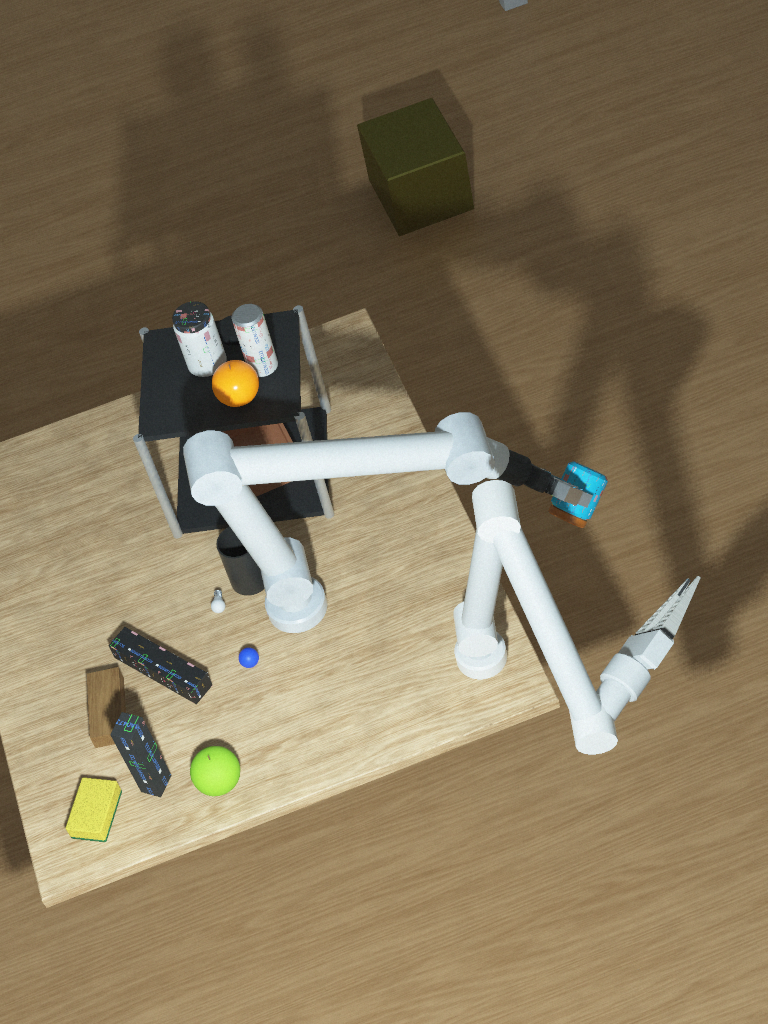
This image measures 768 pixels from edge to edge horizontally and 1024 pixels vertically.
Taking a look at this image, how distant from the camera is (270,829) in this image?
12.616 feet

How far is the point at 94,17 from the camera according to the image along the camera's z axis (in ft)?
18.560

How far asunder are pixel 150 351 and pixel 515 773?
4.006ft

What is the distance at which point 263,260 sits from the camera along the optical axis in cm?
488.6

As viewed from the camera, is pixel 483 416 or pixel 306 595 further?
pixel 483 416

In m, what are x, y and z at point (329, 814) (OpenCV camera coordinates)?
(-0.113, 0.630, 3.845)

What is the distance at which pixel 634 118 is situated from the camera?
4.992 metres

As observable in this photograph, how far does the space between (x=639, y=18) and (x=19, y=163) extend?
5.957 ft

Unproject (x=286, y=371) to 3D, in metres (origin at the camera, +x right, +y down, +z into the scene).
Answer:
(-0.167, -0.241, 3.167)

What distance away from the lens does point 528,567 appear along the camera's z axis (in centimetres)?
276.6

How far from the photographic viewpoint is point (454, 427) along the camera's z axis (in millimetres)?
2967

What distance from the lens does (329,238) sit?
489.7cm

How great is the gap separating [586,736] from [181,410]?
90.0cm

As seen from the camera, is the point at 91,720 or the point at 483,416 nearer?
the point at 91,720

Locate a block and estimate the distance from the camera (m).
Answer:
(105, 704), 3.102 m

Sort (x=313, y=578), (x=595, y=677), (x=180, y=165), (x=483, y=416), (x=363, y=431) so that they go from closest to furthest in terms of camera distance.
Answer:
(x=313, y=578), (x=363, y=431), (x=595, y=677), (x=483, y=416), (x=180, y=165)

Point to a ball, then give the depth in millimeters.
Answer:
(248, 657), 3115 millimeters

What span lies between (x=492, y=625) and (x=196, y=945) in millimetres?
1143

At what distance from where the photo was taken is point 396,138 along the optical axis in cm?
478.8
